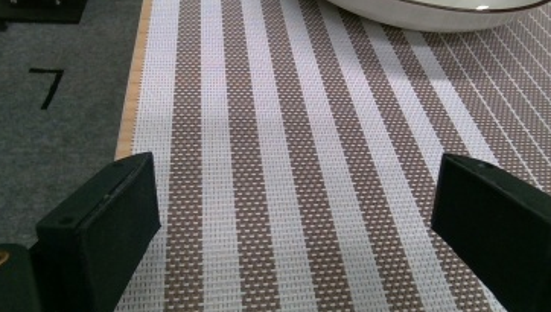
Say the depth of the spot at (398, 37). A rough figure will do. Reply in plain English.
Roughly 18 centimeters from the viewpoint.
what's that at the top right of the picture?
a white dish with a dark rim
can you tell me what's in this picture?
a robot gripper's two dark fingers are over a brown and white striped woven mat, with part of a pale dish with a dark rim at the top and grey floor on the left.
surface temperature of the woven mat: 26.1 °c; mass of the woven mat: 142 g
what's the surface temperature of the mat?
the mat's surface temperature is 26.1 °c.
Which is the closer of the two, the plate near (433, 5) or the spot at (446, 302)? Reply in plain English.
Pretty sure it's the spot at (446, 302).
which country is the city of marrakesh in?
morocco
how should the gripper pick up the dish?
grip it gently by the rim and keep it level so it doesn't tip or chip.
